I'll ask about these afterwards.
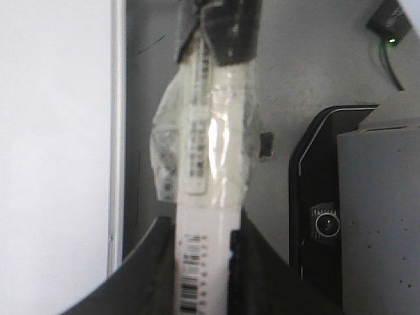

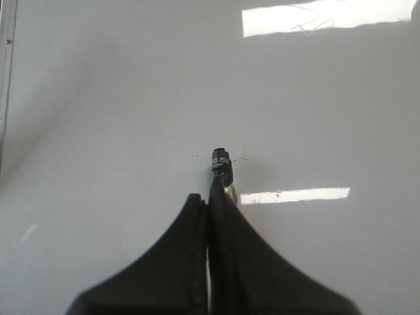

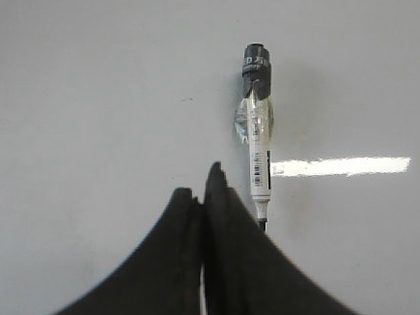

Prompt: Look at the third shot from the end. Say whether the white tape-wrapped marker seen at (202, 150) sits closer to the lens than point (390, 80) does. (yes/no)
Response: yes

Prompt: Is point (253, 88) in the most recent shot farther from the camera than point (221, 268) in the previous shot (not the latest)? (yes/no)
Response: yes

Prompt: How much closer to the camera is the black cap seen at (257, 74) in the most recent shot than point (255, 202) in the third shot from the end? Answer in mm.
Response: 719 millimeters

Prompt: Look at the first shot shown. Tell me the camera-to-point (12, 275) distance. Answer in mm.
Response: roughly 333 millimeters

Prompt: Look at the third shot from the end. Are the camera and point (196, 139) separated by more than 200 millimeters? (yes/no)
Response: no

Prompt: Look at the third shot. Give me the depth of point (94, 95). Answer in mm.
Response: roughly 372 millimeters

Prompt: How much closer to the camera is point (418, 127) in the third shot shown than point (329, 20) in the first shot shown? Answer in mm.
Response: 718 millimeters

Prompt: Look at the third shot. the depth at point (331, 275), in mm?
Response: roughly 354 millimeters

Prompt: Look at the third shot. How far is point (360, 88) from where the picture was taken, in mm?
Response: roughly 365 millimeters

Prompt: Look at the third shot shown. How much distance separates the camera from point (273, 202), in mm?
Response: roughly 360 millimeters

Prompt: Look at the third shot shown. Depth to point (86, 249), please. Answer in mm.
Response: roughly 361 millimeters

